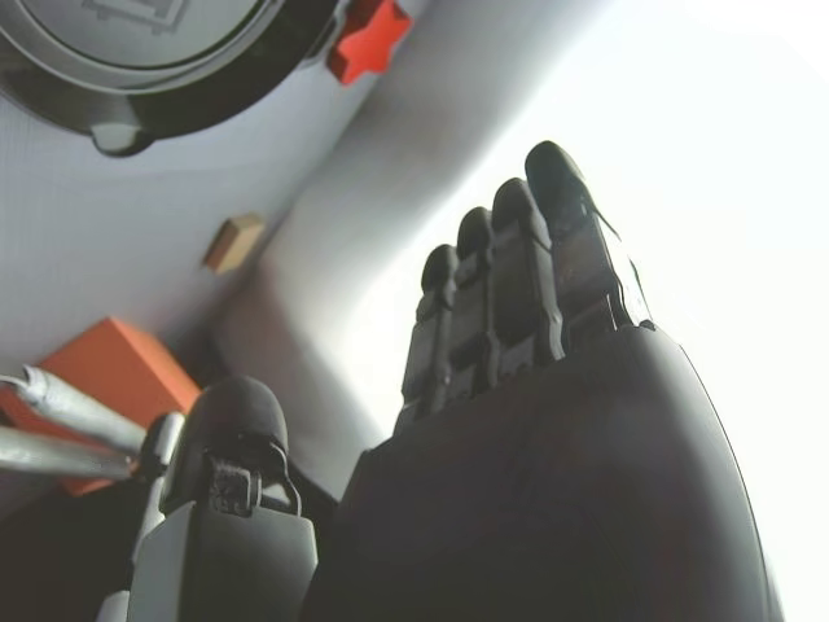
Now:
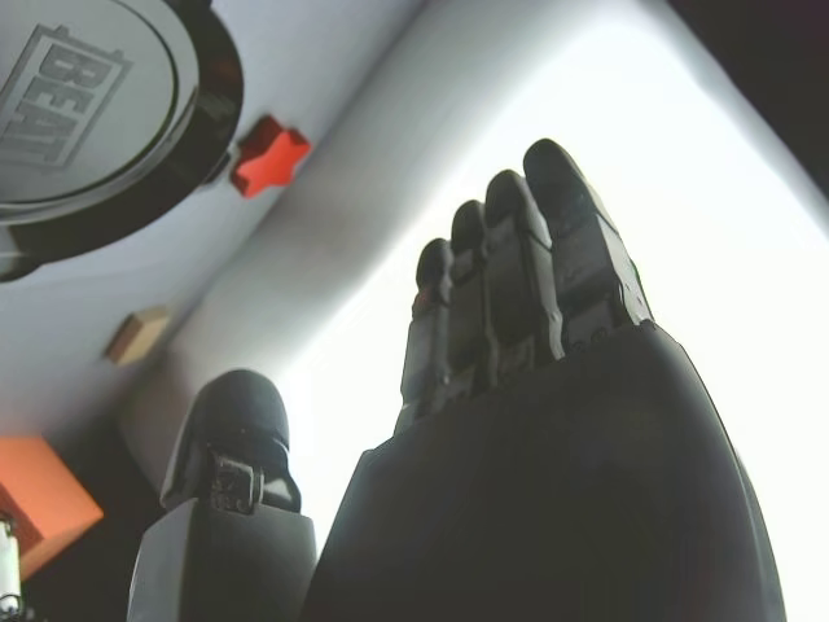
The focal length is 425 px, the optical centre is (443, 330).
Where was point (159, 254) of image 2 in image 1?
[257, 151]
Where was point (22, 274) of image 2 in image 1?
[138, 150]
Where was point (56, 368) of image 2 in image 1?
[162, 270]
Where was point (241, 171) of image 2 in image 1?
[342, 48]
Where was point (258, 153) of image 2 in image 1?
[360, 25]
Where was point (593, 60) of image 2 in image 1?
out of view
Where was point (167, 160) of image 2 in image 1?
[272, 28]
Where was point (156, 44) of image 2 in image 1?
out of view
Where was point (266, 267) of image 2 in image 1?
[355, 174]
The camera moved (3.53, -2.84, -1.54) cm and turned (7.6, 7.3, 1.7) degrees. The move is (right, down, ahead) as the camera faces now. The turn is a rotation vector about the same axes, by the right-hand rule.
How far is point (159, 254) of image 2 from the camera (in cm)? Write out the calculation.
Same point in image 1: (257, 151)
Lens distortion: small
With the camera's turn undone = (257, 151) rotated by (-7.6, -7.3, -1.7) degrees = (194, 211)
Parallax in y = 211 - 254 = -43 px
Pixels from centre = 211 - 330 = -119 px
Depth = (focal length * move down - pixels from centre * move ahead) / parallax = (425 * (-2.84) - (-119) * (-1.54)) / (-43) = (-1207 - 183.26) / (-43) = -1390.26 / (-43) = 32.3 cm
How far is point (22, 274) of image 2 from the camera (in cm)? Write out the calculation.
Same point in image 1: (138, 150)
Lens distortion: small
With the camera's turn undone = (138, 150) rotated by (-7.6, -7.3, -1.7) degrees = (60, 208)
Parallax in y = 208 - 274 = -66 px
Pixels from centre = 208 - 330 = -122 px
Depth = (focal length * move down - pixels from centre * move ahead) / parallax = (425 * (-2.84) - (-122) * (-1.54)) / (-66) = (-1207 - 187.88) / (-66) = -1394.88 / (-66) = 21.1 cm
